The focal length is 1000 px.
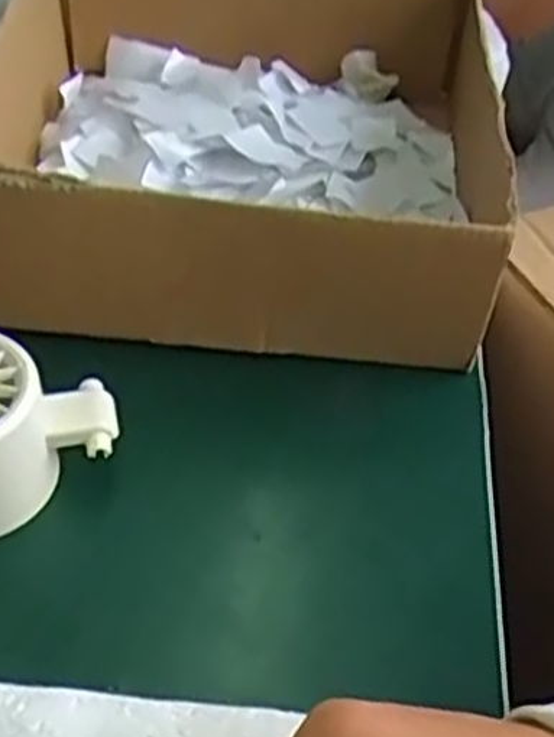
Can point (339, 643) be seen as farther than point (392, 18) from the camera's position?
No

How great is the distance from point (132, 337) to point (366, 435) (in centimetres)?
9.8

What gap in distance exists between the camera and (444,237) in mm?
335

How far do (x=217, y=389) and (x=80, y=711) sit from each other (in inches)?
5.72

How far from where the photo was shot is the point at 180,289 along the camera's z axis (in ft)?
1.197

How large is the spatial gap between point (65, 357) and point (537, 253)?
0.210 meters

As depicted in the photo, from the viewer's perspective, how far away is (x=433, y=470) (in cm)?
38.9

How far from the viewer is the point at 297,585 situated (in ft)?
1.281

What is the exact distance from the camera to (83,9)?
1.594ft

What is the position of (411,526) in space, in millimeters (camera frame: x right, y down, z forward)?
(53, 63, 389)

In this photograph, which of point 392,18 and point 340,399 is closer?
point 340,399

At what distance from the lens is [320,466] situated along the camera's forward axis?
39.2 centimetres

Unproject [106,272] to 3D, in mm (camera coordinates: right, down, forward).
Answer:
(-61, -34, 360)

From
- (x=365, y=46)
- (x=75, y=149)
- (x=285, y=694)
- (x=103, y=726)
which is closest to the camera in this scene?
(x=103, y=726)

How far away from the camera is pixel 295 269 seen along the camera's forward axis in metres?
0.351

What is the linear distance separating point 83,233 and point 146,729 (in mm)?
167

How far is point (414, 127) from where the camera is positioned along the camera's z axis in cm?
47.7

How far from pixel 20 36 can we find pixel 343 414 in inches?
8.41

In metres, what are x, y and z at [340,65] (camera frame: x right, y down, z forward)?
(0.031, -0.147, 0.491)

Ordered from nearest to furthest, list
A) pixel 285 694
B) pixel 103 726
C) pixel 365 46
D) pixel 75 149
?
pixel 103 726
pixel 285 694
pixel 75 149
pixel 365 46

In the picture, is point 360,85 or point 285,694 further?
point 360,85

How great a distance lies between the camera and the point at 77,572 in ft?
1.171

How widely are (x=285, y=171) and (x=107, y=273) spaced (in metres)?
0.101
